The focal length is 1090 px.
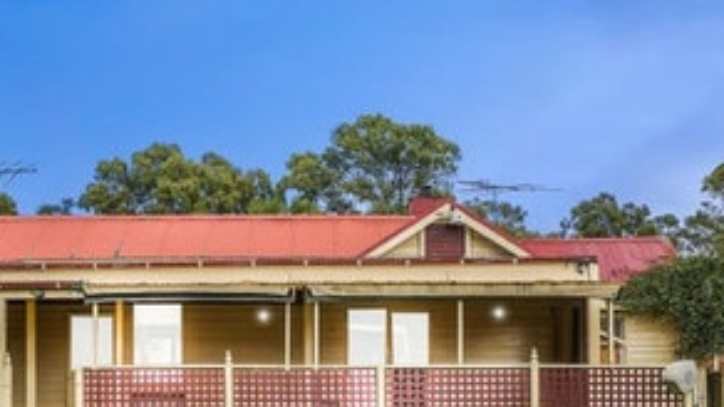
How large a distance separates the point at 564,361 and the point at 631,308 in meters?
6.00

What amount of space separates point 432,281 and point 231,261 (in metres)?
3.12

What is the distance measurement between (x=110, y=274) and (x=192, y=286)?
2.24 meters

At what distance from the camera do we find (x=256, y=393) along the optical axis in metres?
14.0

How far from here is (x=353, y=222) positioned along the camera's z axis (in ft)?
72.1

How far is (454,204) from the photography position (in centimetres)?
1993

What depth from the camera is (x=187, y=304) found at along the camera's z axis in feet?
55.2

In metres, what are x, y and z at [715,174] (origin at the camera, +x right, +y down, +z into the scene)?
(14.98, -1.14, 47.45)

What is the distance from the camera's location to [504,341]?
60.8ft

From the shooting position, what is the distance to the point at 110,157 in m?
44.4

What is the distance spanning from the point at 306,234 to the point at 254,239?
40.8 inches

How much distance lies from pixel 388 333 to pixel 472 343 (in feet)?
5.42

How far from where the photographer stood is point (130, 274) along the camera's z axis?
16.7 metres

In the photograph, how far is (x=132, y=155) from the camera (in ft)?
145

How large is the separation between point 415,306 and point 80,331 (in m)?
5.38

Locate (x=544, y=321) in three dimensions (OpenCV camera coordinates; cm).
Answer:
(309, 202, 1864)

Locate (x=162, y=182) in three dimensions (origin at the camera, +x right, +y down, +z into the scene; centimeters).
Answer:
(-767, -79, 4185)

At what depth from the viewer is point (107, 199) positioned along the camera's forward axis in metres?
43.4
